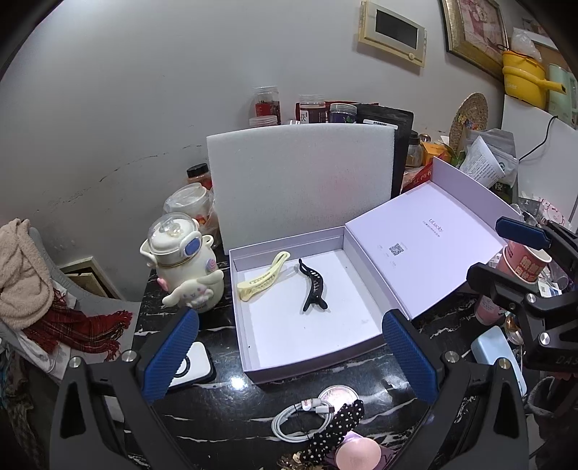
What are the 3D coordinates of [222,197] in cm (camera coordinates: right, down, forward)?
(-12.4, -8.9, 40.0)

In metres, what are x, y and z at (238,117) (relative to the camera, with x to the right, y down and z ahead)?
(-0.125, -0.320, 0.482)

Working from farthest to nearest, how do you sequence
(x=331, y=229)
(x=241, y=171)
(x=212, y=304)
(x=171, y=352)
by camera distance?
1. (x=331, y=229)
2. (x=241, y=171)
3. (x=212, y=304)
4. (x=171, y=352)

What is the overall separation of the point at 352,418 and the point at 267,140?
42.3 cm

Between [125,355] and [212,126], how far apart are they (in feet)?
1.841

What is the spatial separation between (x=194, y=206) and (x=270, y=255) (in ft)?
0.573

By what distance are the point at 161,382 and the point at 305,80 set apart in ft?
1.997

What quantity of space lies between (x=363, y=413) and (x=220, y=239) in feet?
1.412

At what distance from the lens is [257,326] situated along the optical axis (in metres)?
0.324

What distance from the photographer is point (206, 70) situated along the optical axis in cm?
38.6

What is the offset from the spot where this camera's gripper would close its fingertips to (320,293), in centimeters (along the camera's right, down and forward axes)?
(5.0, 4.1, 21.0)

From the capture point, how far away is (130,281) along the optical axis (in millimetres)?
737

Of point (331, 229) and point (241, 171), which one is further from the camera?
point (331, 229)

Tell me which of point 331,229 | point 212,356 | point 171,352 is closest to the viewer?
point 171,352

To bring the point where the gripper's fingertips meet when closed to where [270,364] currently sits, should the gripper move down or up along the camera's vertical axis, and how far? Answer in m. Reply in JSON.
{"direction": "down", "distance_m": 0.132}

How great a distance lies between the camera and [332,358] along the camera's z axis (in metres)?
0.251

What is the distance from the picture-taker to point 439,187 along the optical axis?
36.7 cm

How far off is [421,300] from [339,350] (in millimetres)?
130

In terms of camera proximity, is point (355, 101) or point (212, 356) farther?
point (355, 101)

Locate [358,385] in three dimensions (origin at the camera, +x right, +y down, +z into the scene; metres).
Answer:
(0.094, 0.188, 0.241)

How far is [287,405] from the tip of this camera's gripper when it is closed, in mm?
198

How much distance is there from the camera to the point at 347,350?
0.810 feet

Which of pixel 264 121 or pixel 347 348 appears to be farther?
pixel 264 121

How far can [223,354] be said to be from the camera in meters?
0.291

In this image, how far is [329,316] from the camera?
32.9 cm

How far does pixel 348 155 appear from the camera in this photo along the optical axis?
1.187 ft

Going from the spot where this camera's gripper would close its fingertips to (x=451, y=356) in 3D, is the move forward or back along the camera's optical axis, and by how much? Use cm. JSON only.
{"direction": "back", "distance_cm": 7.0}
